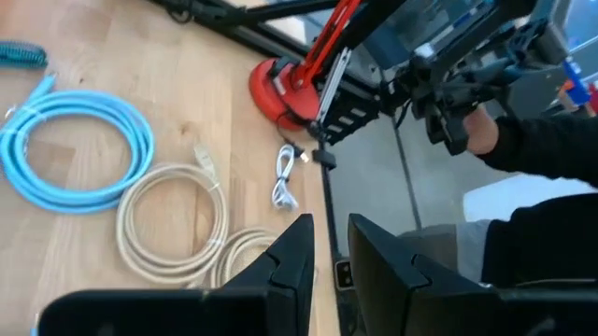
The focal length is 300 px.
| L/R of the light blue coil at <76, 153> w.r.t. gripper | Left |
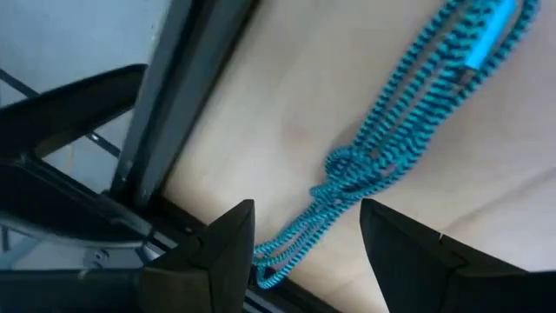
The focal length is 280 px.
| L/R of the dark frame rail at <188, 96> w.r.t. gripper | Left |
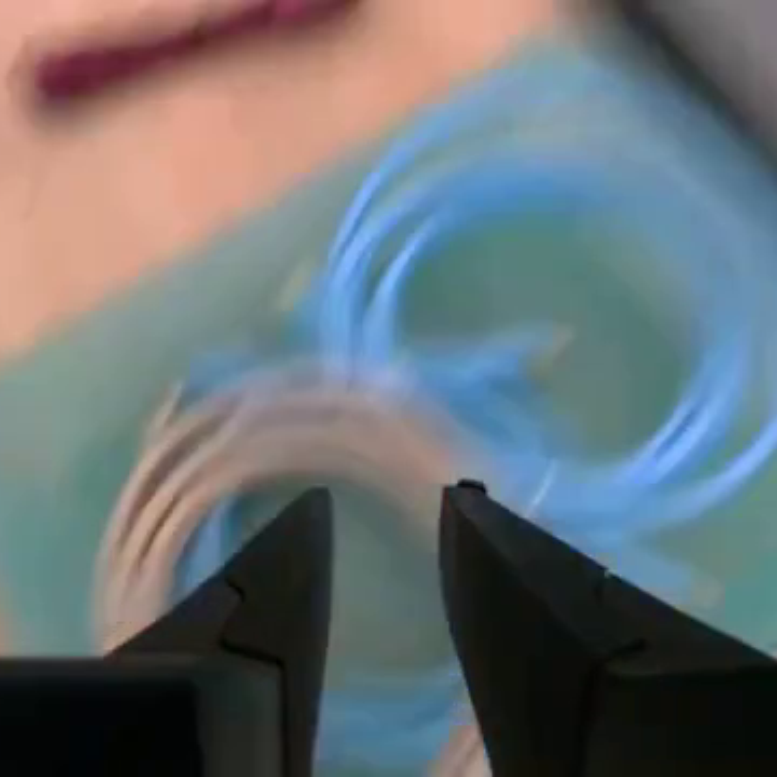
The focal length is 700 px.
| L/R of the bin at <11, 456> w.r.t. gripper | Left |
